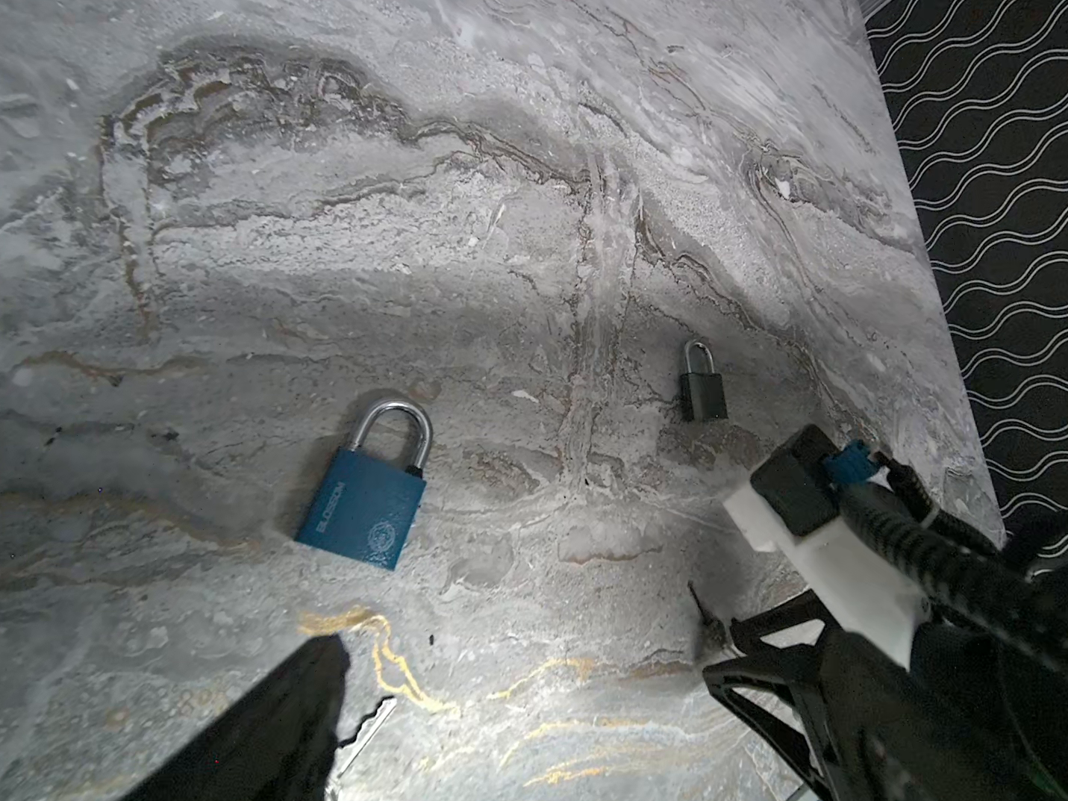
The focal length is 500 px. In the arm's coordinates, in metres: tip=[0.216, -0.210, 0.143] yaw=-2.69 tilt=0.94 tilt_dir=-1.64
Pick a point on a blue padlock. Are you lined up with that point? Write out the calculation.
Blue padlock: at (369, 494)
Going straight down, the gripper lands at: (393, 610)
Offset right in the image: about -0.017 m
Offset up in the image: about 0.040 m
Image right, in the arm's axes = (cos(yaw), sin(yaw)) = (cos(-2.69), sin(-2.69)) = (-0.900, -0.436)
Image up, in the arm's axes = (-sin(yaw), cos(yaw)) = (0.436, -0.900)
Move = offset right * image right + offset up * image up = -0.017 * (-0.900, -0.436) + 0.040 * (0.436, -0.900) = (0.033, -0.029) m
Target = tip + move = (0.216, -0.210) + (0.033, -0.029) = (0.249, -0.239) m
Length of the move = sqrt(0.033^2 + (-0.029)^2) = 0.044 m
Lined up (within 0.02 m)? 0.044 >= 0.02, so no
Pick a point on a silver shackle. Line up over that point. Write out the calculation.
Silver shackle: at (384, 404)
Going straight down, the gripper lands at: (393, 610)
Offset right in the image: about -0.014 m
Offset up in the image: about 0.076 m
Image right, in the arm's axes = (cos(yaw), sin(yaw)) = (cos(-2.69), sin(-2.69)) = (-0.900, -0.436)
Image up, in the arm's axes = (-sin(yaw), cos(yaw)) = (0.436, -0.900)
Move = offset right * image right + offset up * image up = -0.014 * (-0.900, -0.436) + 0.076 * (0.436, -0.900) = (0.046, -0.062) m
Target = tip + move = (0.216, -0.210) + (0.046, -0.062) = (0.262, -0.272) m
Length of the move = sqrt(0.046^2 + (-0.062)^2) = 0.077 m
Already lined up (within 0.02 m)? 0.077 >= 0.02, so no
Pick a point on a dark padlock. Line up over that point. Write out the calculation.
Dark padlock: at (702, 395)
Going straight down, the gripper lands at: (393, 610)
Offset right in the image: about 0.173 m
Offset up in the image: about 0.109 m
Image right, in the arm's axes = (cos(yaw), sin(yaw)) = (cos(-2.69), sin(-2.69)) = (-0.900, -0.436)
Image up, in the arm's axes = (-sin(yaw), cos(yaw)) = (0.436, -0.900)
Move = offset right * image right + offset up * image up = 0.173 * (-0.900, -0.436) + 0.109 * (0.436, -0.900) = (-0.108, -0.174) m
Target = tip + move = (0.216, -0.210) + (-0.108, -0.174) = (0.108, -0.384) m
Length of the move = sqrt((-0.108)^2 + (-0.174)^2) = 0.205 m
Already lined up (within 0.02 m)? 0.205 >= 0.02, so no
